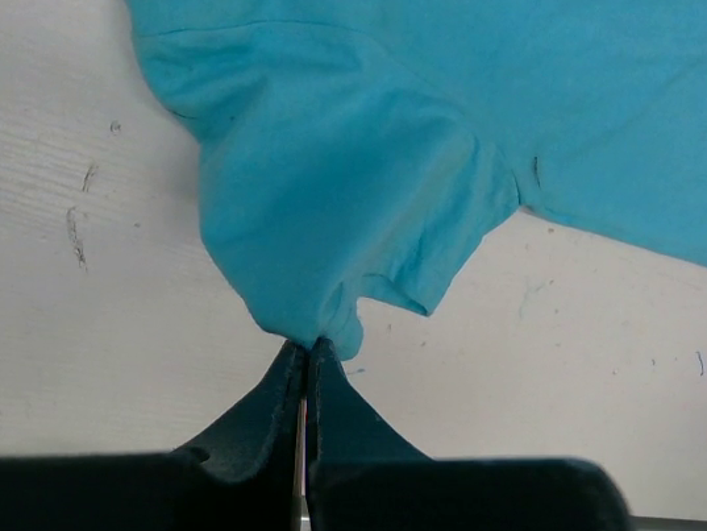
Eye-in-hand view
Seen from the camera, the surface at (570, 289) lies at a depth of 30.0 cm.
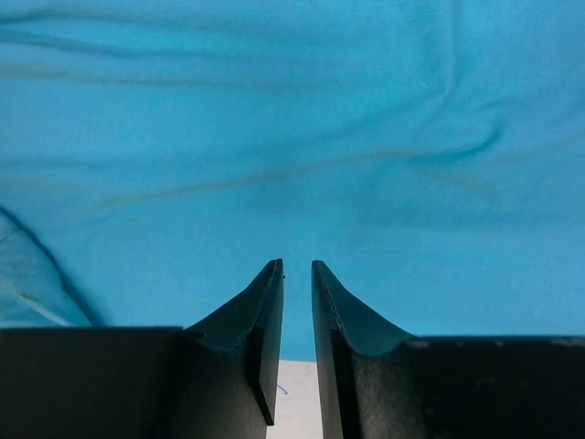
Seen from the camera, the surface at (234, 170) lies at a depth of 18.5 cm.
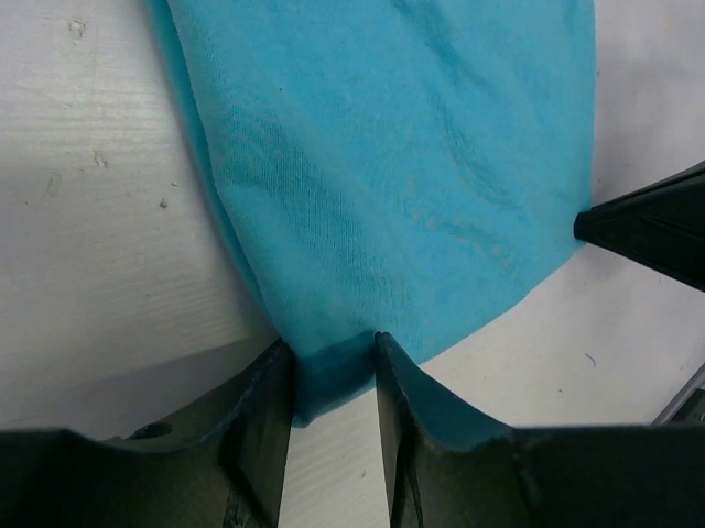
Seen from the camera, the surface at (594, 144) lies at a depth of 26.7 cm.
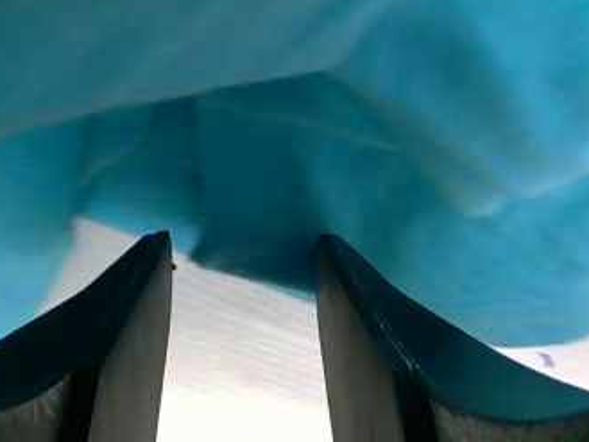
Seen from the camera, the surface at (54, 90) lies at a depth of 12.9 cm.
